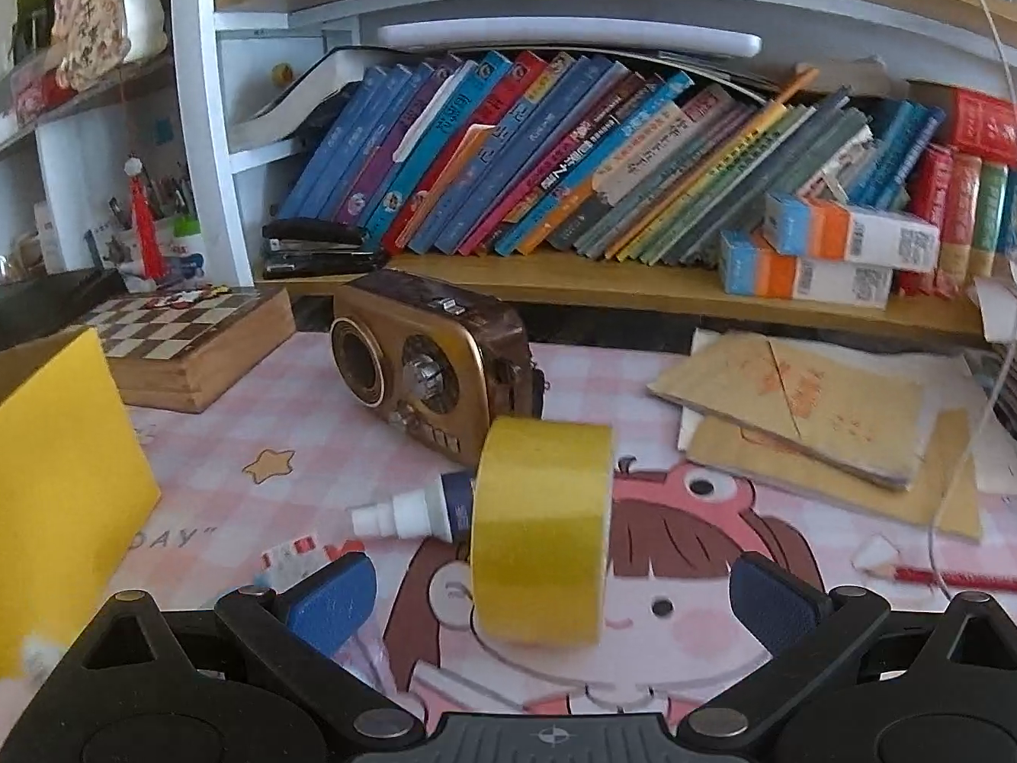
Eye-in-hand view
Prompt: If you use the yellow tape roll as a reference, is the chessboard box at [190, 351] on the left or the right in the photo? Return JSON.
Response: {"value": "left"}

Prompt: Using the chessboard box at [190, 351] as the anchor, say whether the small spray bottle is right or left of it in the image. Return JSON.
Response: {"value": "right"}

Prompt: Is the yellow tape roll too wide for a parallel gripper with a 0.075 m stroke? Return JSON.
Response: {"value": false}

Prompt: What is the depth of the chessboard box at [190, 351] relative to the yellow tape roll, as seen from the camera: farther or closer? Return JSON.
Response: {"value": "farther"}

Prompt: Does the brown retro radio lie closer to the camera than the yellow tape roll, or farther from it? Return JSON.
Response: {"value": "farther"}

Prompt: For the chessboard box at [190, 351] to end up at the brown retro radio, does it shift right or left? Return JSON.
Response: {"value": "right"}

